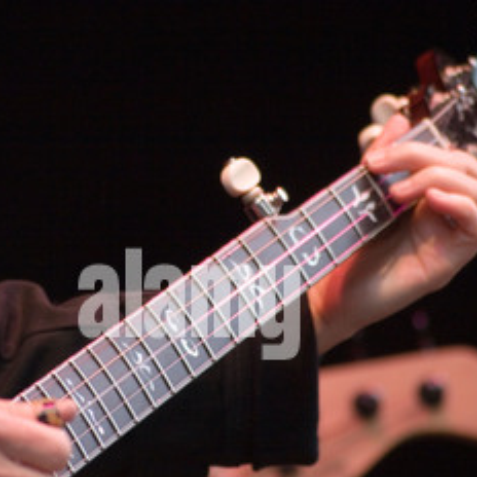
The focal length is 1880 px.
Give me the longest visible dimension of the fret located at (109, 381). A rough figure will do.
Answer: I'd guess 50 millimeters.
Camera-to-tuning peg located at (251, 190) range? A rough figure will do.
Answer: About 1071 millimeters.
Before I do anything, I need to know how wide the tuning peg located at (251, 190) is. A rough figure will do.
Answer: Best guess: 17 millimeters.
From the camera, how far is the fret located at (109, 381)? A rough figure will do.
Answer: It's about 994 millimeters away.
